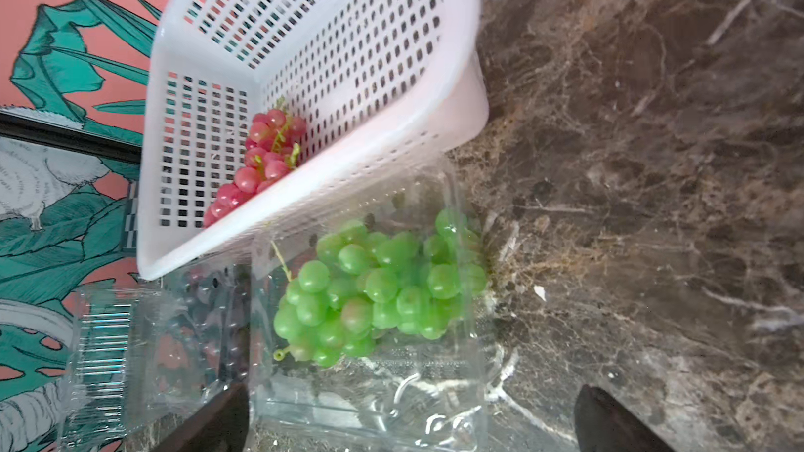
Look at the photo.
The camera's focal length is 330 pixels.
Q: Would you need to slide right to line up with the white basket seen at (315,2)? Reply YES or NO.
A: NO.
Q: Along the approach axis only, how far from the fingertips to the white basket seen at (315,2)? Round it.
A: 12 inches.
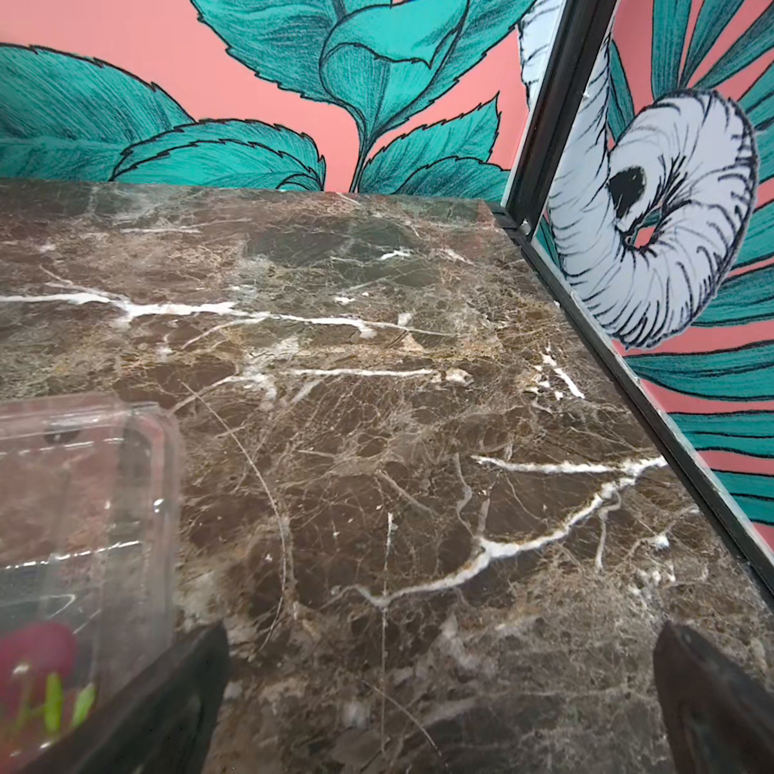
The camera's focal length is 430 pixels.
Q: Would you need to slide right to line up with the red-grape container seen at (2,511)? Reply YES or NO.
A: NO.
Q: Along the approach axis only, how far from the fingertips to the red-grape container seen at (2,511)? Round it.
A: 3 inches.
